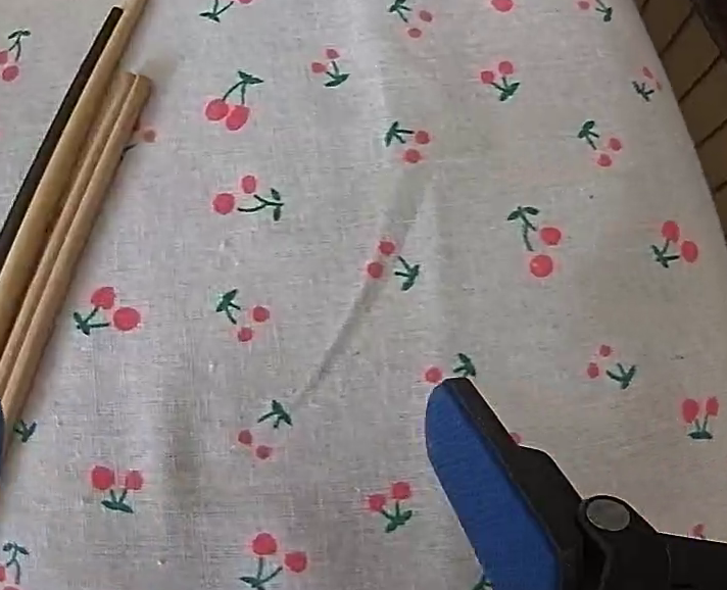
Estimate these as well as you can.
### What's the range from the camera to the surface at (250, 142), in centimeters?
Around 15.8 cm.

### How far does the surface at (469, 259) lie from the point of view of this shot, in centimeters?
Around 15.4 cm.

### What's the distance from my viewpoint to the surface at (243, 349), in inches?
The depth is 5.9 in.

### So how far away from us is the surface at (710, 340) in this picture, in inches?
I'd say 6.0 in.

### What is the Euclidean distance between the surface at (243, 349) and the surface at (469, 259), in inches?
About 2.3 in apart.

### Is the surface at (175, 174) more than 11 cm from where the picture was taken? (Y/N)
Y

